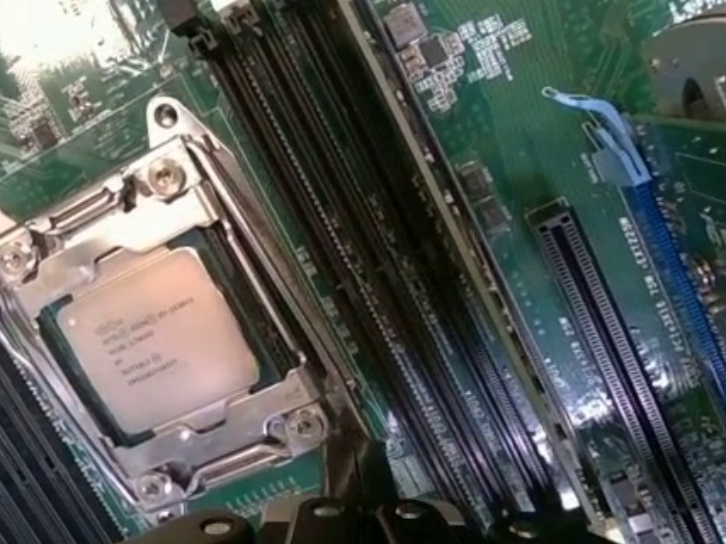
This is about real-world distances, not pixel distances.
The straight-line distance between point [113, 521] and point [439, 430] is 9.7cm.
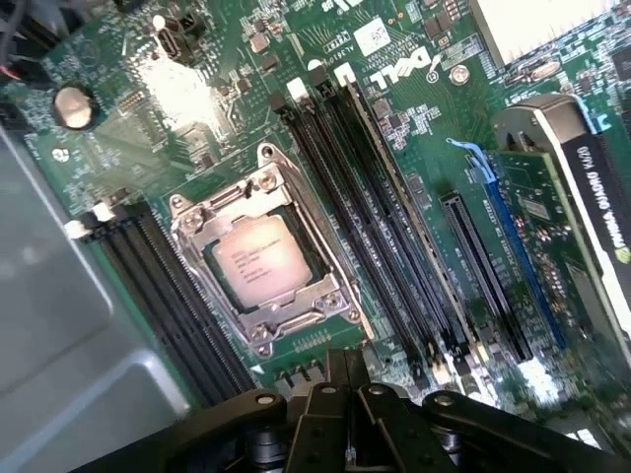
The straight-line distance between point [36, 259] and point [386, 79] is 19.1cm.
